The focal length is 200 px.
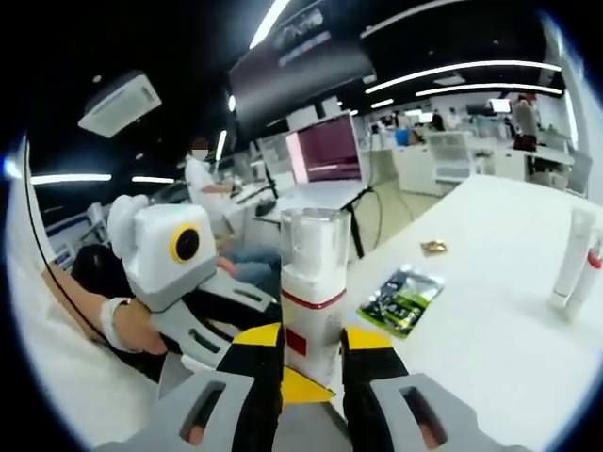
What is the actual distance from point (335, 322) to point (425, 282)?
34.0 cm

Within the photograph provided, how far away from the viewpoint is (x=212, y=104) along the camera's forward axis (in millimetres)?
2535

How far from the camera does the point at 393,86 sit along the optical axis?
360.1 cm

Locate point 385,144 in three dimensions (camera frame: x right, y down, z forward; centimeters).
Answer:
(115.4, -146.7, 282.6)

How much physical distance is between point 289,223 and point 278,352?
0.059 meters

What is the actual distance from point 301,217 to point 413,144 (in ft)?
9.881

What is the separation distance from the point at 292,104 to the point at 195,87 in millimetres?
2654

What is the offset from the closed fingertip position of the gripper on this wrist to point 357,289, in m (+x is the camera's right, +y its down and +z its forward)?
(0.082, 0.060, 0.282)

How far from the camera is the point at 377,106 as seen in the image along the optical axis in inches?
160.92

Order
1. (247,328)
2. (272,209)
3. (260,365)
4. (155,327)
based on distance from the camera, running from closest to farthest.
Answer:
(260,365), (155,327), (247,328), (272,209)

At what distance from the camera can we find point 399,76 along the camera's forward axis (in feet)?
10.641

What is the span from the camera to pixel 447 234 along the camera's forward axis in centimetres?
46.0

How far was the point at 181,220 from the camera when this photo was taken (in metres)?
0.108

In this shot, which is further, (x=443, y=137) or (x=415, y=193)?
(x=415, y=193)

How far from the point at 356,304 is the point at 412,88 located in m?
5.308

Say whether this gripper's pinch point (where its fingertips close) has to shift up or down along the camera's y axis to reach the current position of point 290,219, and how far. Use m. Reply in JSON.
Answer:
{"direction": "up", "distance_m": 0.062}

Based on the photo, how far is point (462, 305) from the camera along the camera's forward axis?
0.267 meters

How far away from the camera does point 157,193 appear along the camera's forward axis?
10.917 feet

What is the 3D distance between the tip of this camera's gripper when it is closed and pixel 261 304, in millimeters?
58

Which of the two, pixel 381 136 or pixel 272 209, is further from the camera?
pixel 381 136

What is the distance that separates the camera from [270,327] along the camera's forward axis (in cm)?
10.0

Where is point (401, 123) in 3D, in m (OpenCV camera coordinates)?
(1.954, -2.494, 3.629)

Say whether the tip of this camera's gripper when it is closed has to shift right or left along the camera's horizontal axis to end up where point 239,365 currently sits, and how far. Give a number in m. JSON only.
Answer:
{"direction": "left", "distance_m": 0.040}

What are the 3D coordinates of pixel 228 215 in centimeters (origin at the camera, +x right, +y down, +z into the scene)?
(-71.9, -17.2, 156.5)

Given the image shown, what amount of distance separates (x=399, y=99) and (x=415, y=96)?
429mm

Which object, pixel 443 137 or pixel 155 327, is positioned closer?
pixel 155 327

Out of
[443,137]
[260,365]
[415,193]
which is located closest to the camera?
[260,365]
